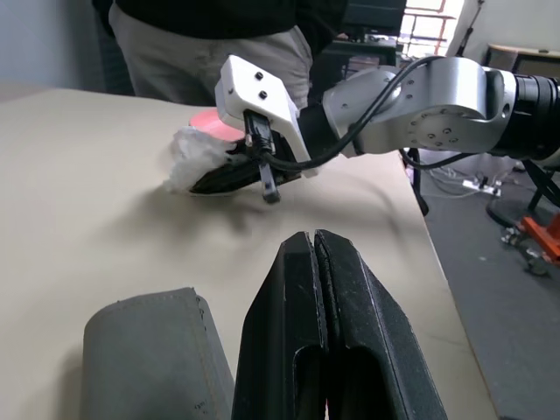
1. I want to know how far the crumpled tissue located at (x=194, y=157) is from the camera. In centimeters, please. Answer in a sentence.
The crumpled tissue located at (x=194, y=157) sits 29.4 cm from the camera.
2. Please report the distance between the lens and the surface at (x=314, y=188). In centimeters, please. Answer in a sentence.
Measured from the camera, the surface at (x=314, y=188) is 36.0 cm away.
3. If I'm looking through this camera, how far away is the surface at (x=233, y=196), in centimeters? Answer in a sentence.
Seen from the camera, the surface at (x=233, y=196) lies at a depth of 33.0 cm.
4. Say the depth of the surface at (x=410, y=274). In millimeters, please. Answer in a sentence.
The distance from the camera to the surface at (x=410, y=274) is 258 mm.
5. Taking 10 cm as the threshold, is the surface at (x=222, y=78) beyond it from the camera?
Yes.
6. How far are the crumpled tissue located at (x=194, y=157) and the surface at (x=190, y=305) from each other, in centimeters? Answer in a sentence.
The real-world distance between the crumpled tissue located at (x=194, y=157) and the surface at (x=190, y=305) is approximately 15.4 cm.
